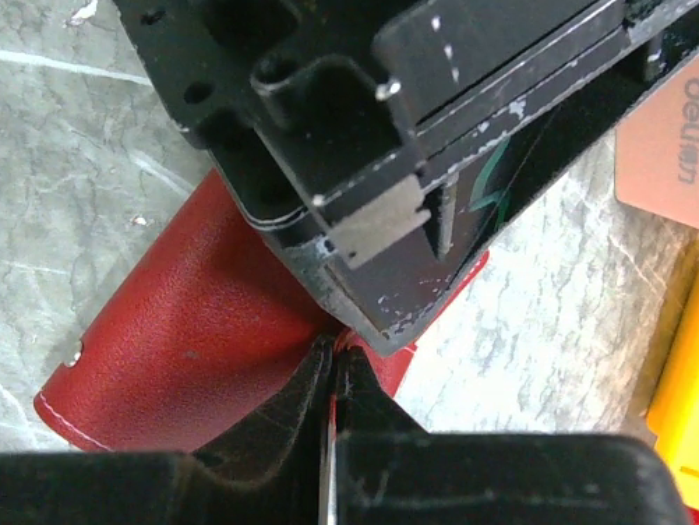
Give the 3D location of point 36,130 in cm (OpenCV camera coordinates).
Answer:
(-6.7, -2.8, 11.9)

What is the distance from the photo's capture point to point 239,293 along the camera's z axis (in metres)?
0.134

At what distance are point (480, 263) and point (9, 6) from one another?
0.132m

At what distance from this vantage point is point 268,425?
0.288 ft

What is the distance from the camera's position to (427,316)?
0.447 ft

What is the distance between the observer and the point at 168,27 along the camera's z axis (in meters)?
0.066

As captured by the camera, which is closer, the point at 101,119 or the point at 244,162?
the point at 244,162

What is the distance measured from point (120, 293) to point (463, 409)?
0.133 m

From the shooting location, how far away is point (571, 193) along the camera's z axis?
186 millimetres

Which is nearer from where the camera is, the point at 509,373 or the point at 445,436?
the point at 445,436

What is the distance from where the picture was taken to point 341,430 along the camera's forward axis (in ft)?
0.286

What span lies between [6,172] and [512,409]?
0.188 meters

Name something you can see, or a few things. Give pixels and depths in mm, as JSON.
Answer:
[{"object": "card holder", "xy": [187, 353], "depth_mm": 132}]

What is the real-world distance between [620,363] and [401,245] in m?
0.173

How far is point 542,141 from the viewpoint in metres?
0.101

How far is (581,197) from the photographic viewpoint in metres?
0.189

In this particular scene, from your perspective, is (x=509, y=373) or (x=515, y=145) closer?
(x=515, y=145)

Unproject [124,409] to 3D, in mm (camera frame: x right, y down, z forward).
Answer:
(-54, 35, 130)
